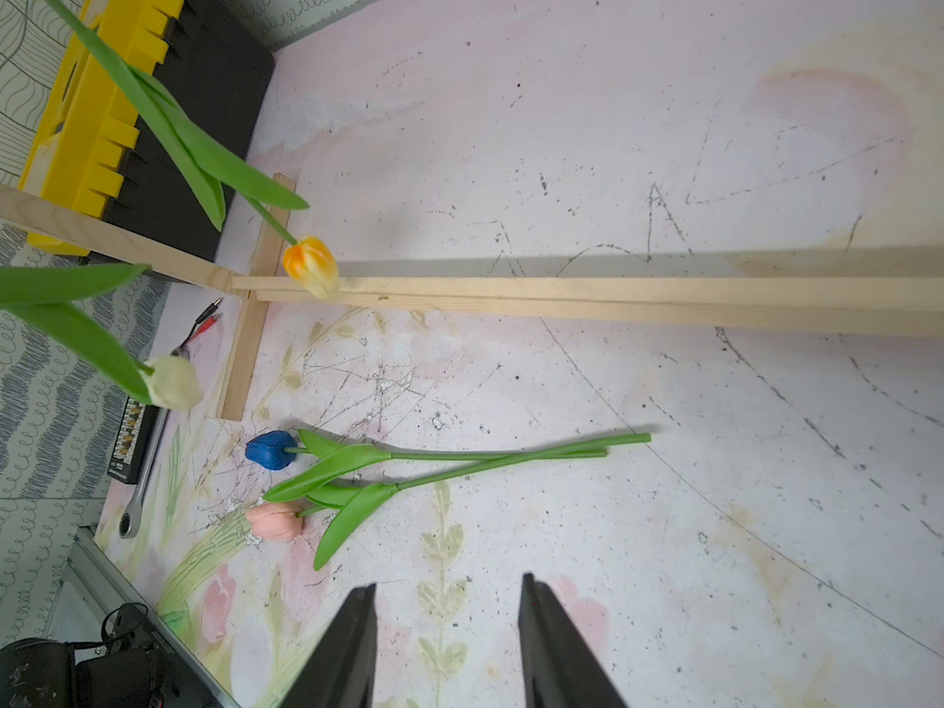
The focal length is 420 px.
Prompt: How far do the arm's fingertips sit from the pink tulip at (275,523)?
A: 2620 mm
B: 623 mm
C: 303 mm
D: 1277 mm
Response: C: 303 mm

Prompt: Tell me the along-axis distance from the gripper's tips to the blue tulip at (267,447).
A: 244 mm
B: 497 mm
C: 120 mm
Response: A: 244 mm

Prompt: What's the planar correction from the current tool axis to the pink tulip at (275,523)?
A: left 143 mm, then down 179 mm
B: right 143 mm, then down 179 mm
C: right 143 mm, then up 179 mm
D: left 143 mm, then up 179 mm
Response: A: left 143 mm, then down 179 mm

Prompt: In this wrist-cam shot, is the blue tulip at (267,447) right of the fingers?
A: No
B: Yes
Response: A: No

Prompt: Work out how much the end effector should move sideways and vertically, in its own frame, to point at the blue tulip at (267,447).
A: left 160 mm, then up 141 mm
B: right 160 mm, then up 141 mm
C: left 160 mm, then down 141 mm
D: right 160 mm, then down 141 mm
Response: C: left 160 mm, then down 141 mm

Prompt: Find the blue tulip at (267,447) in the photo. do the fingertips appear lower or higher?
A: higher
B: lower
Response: B: lower

